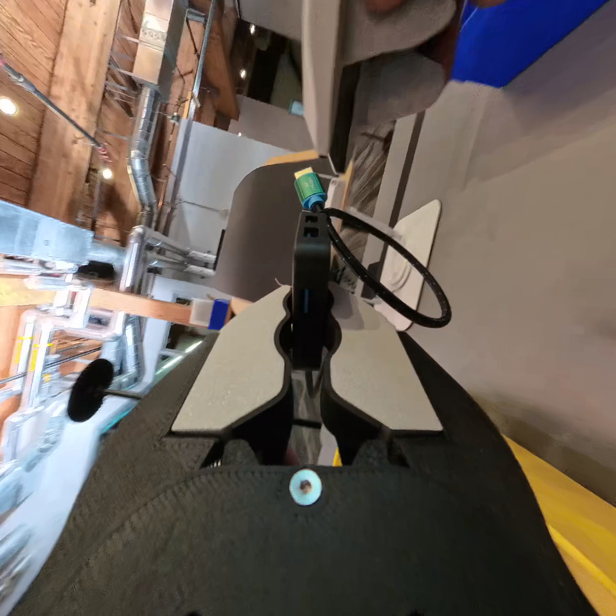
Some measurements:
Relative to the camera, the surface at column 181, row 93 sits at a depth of 3.9 meters.
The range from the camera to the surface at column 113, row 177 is 3.7 meters.
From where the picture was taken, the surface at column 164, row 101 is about 3.0 meters away.
